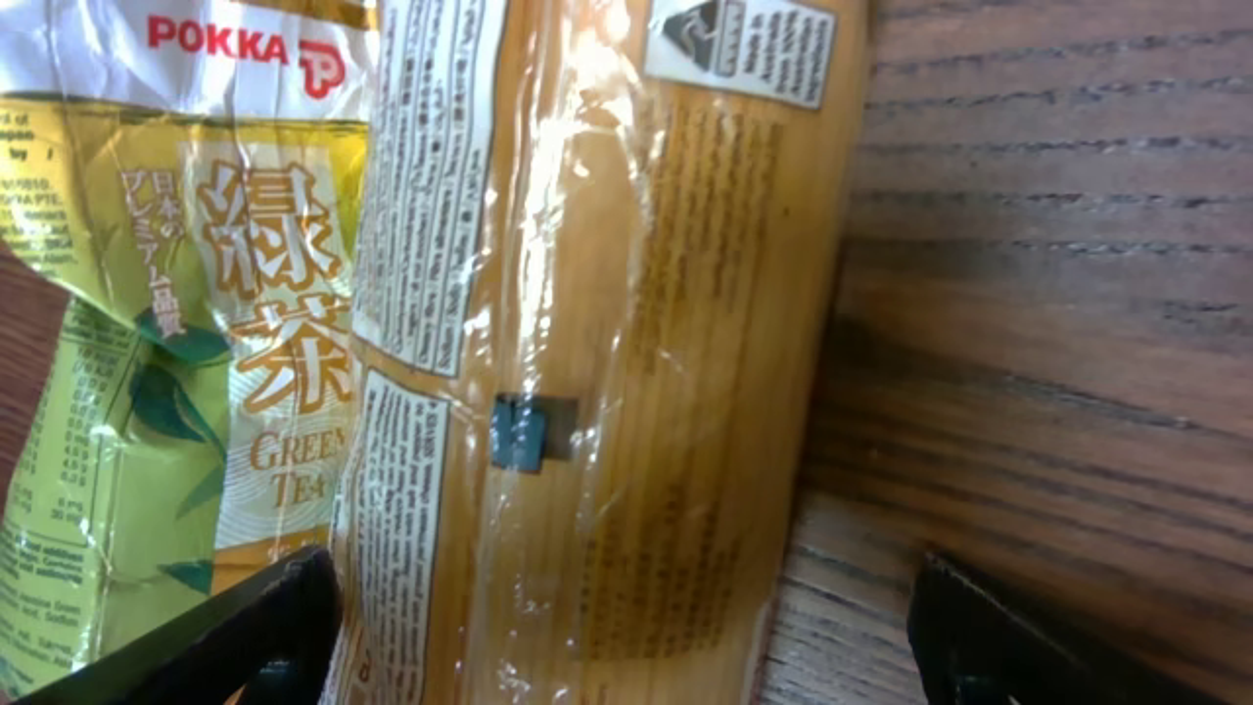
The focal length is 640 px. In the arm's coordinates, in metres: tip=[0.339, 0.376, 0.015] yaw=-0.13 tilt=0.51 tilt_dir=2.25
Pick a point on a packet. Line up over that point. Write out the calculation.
Packet: pixel (611, 136)
Going straight down, the gripper lands at: (619, 583)
Gap right in the picture ~ 0.006 m
Gap up in the picture ~ 0.061 m
Picture right, in the arm's axes = (cos(yaw), sin(yaw)) = (cos(-0.13), sin(-0.13)) = (0.992, -0.130)
Picture up, in the arm's axes = (-sin(yaw), cos(yaw)) = (0.130, 0.992)
Move = gap right * picture right + gap up * picture up = 0.006 * (0.992, -0.130) + 0.061 * (0.130, 0.992) = (0.014, 0.060) m
New position = tip + move = (0.339, 0.376) + (0.014, 0.060) = (0.353, 0.436) m
Length of the move = sqrt(0.014**2 + 0.060**2) = 0.062 m
Lined up to begin with (within 0.02 m)? 0.062 >= 0.02, so no
